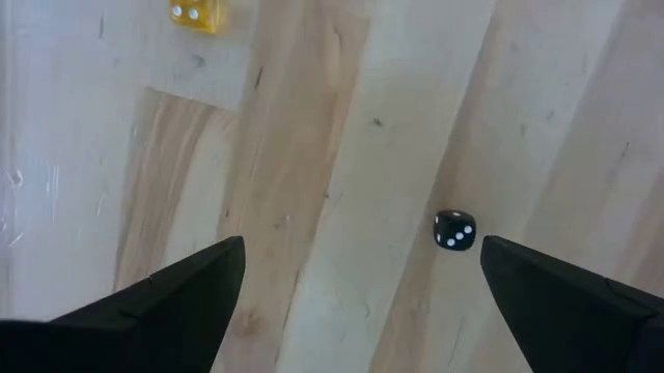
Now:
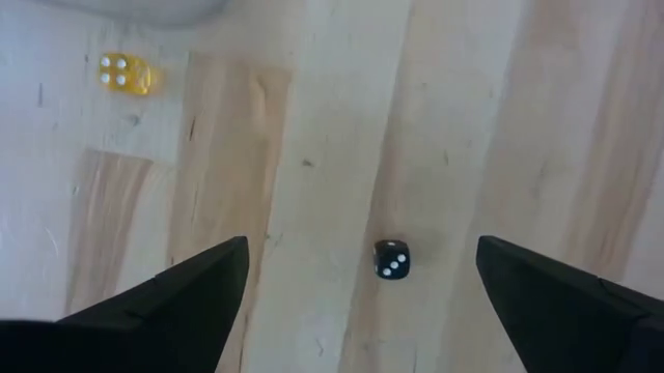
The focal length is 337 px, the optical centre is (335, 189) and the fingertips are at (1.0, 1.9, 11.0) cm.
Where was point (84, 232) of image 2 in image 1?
[140, 176]
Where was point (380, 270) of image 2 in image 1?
[443, 240]
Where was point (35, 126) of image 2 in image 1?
[96, 59]
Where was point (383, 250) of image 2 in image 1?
[448, 220]
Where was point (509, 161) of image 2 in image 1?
[591, 139]
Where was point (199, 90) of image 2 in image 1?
[271, 34]
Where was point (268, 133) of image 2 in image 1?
[338, 86]
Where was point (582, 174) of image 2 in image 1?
out of view
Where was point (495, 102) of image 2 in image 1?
[589, 70]
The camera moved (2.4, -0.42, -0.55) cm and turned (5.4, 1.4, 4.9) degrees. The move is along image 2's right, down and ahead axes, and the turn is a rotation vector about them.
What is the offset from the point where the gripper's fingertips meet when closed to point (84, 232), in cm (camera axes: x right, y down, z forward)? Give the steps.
Match in image 1: (140, 176)
Lens distortion: small
With the camera's turn undone = (140, 176) rotated by (-5.4, -1.4, -4.9) degrees = (129, 225)
Parallax in x = 129 - 84 = 45 px
Pixels from centre = 129 - 335 = -206 px
Depth = (focal length × move right - pixels from centre × move ahead) / parallax = (337 × 2.4 - (-206) × (-0.55)) / 45 = (808.8 - 113.3) / 45 = 695.5 / 45 = 15.5 cm
Right of the camera ≈ -11.7 cm
Down from the camera ≈ 2.0 cm
From the fingertips = (right, down, depth) - fingertips = (-11.7, 2.0, 15.5) - (1.0, 1.9, 11.0) = (-12.7, 0.1, 4.5) cm
Between the fingers? no
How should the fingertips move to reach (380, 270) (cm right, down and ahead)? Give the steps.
Match in image 1: (443, 240)
Lens distortion: small
With the camera's turn undone = (443, 240) rotated by (-5.4, -1.4, -4.9) degrees = (441, 263)
Parallax in x = 441 - 380 = 61 px
Pixels from centre = 441 - 335 = 106 px
Depth = (focal length × move right - pixels from centre × move ahead) / parallax = (337 × 2.4 - 106 × (-0.55)) / 61 = (808.8 - (-58.3)) / 61 = 867.1 / 61 = 14.2 cm
Right of the camera = (x - centre x) × depth / focal length = (380 - 335) × 14.2 / 337 = 1.9 cm
Down from the camera = (y - centre y) × depth / focal length = (270 - 189) × 14.2 / 337 = 3.4 cm
From the fingertips = (right, down, depth) - fingertips = (1.9, 3.4, 14.2) - (1.0, 1.9, 11.0) = (0.9, 1.5, 3.2) cm
Between the fingers? no
